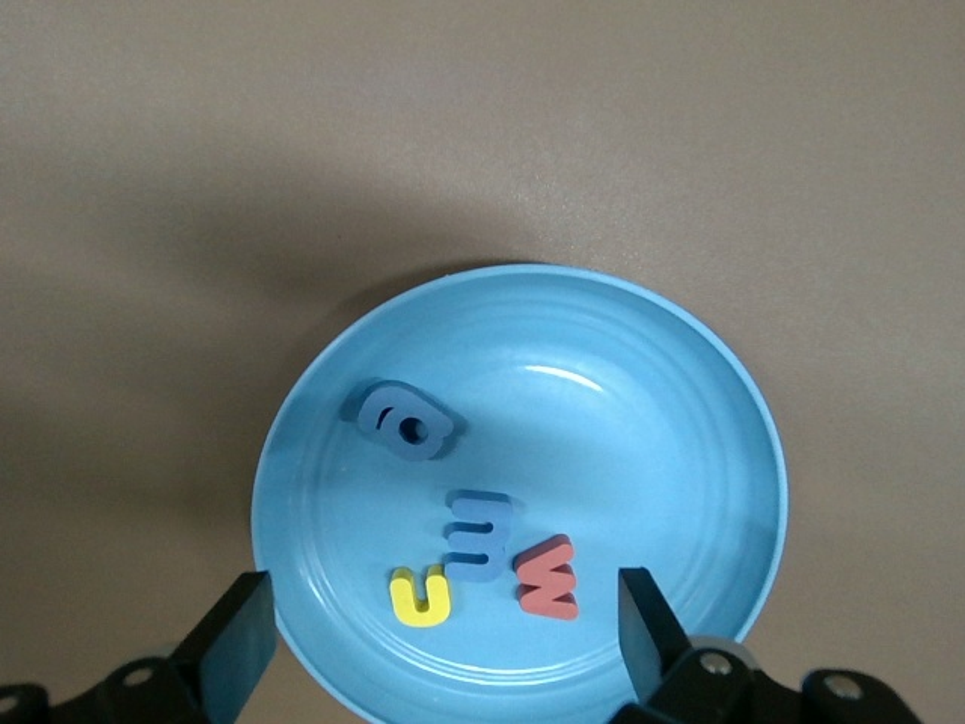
Q: State the up/down offset of the blue plate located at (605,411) from the gripper's pointing line in the tool frame. (in metres)
A: 0.035 metres up
Q: In this picture, the blue plate is left of the gripper or right?
A: right
Q: Would moving the gripper 0.13 metres in its pointing direction leave it still before the blue plate?
A: nope
